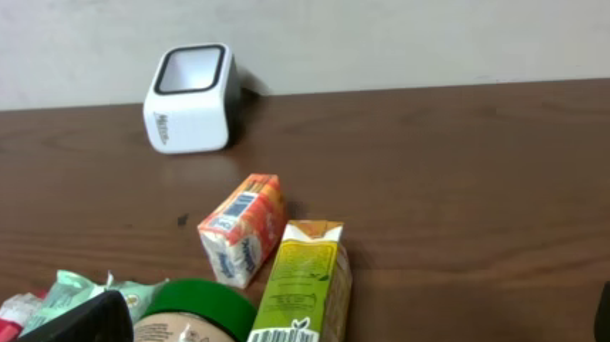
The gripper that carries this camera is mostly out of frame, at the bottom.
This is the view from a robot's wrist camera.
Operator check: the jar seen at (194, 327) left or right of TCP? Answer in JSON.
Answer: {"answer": "left"}
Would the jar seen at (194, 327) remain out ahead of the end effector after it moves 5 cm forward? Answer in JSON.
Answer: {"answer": true}
